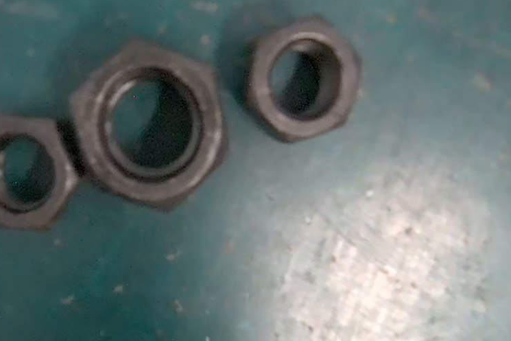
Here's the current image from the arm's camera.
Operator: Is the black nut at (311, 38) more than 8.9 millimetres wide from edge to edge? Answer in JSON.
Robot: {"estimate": true}
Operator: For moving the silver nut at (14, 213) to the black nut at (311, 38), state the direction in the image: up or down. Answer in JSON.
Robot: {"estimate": "up"}
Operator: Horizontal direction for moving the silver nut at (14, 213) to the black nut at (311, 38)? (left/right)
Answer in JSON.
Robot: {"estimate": "right"}
